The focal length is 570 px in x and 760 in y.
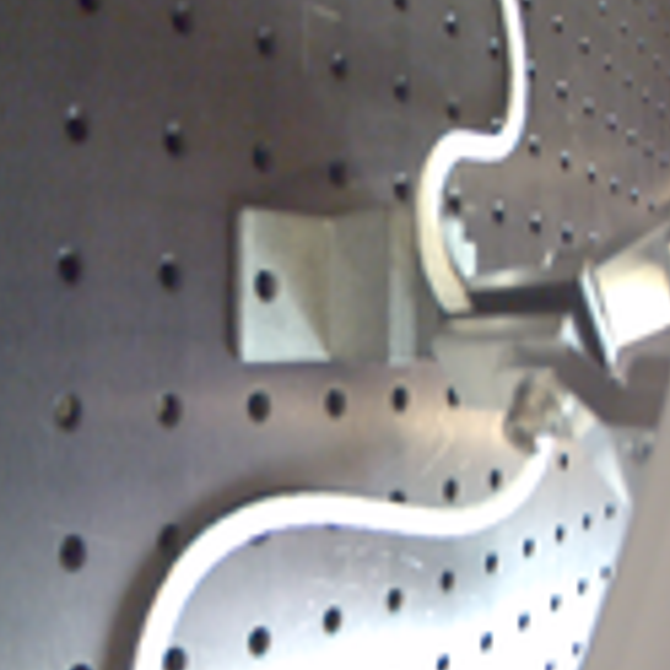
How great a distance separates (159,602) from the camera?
127 millimetres

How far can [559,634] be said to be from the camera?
0.783 feet

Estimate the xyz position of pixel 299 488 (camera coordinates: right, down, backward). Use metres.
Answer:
(-0.010, 0.032, -0.155)

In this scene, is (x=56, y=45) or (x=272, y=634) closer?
(x=56, y=45)

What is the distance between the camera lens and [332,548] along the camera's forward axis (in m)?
0.162

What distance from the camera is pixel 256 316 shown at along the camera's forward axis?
0.143 m

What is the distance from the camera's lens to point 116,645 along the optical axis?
124 millimetres

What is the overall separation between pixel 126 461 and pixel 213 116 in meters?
0.068

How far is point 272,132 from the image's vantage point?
14.9 cm

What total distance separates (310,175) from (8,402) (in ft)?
0.299

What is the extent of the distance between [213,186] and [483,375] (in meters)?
0.074

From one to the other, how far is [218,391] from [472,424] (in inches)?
3.81

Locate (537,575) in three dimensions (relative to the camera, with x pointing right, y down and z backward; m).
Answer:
(0.087, 0.077, -0.225)

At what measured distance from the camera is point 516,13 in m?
0.211

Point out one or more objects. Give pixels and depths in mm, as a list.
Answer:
- grey metal clip (321, 289): 155 mm

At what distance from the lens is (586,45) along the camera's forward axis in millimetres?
251

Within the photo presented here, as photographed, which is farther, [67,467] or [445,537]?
[445,537]

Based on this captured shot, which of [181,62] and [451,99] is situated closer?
[181,62]
